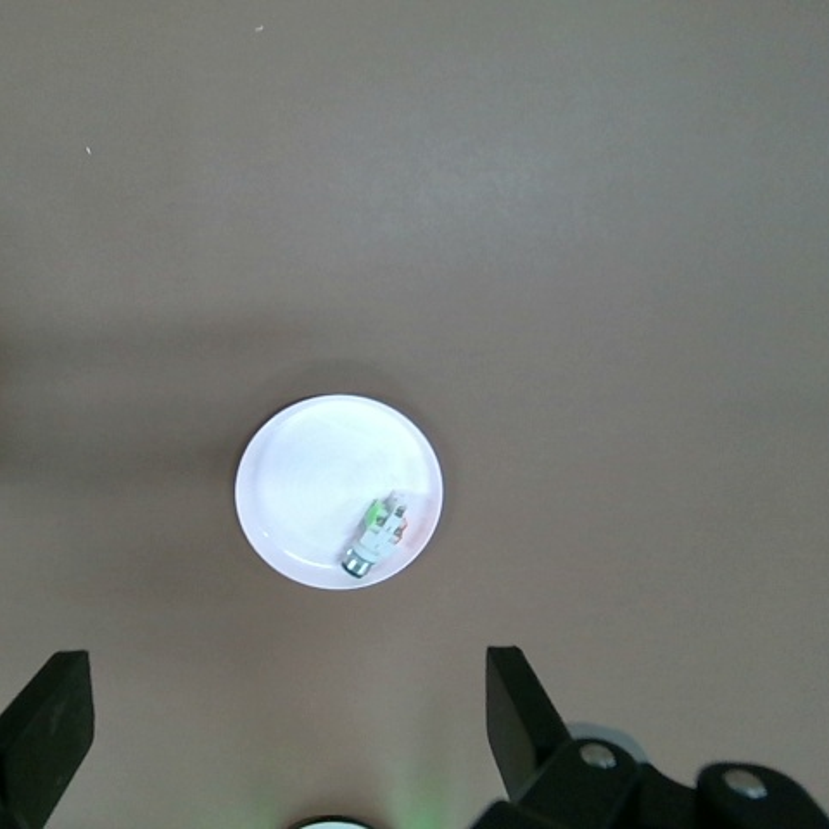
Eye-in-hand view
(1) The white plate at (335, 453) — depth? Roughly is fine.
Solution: 60 cm.
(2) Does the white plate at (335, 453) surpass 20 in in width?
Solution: No.
